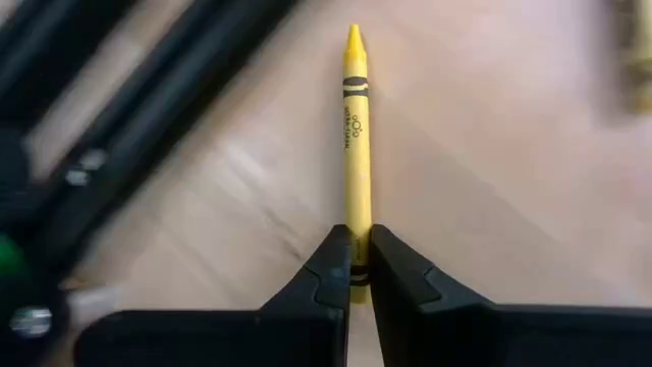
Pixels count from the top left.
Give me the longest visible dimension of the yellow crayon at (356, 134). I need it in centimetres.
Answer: about 9.0cm
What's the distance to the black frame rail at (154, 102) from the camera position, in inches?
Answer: about 4.4in
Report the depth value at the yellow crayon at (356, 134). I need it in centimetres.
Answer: about 10.3cm
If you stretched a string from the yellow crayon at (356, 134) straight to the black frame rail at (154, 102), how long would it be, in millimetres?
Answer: about 69mm
